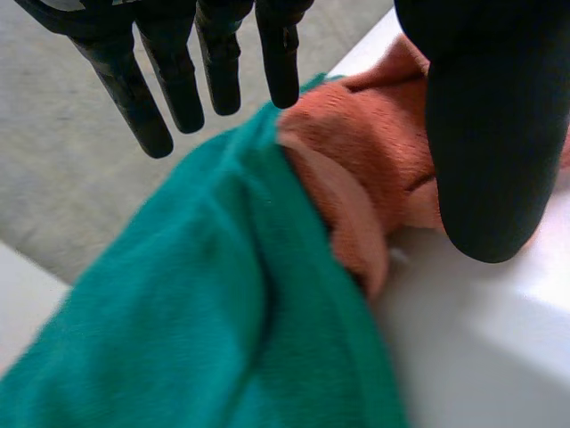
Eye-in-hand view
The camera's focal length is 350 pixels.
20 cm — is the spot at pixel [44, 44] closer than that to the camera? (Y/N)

N

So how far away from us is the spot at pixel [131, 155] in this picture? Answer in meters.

0.482 m

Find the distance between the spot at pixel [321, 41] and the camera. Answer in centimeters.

56.2 cm

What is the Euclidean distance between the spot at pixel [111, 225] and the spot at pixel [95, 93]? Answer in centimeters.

17.6 cm

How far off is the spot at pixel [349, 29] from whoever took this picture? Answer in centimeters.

57.7 cm

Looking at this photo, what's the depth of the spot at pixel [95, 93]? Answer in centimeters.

45.2 cm

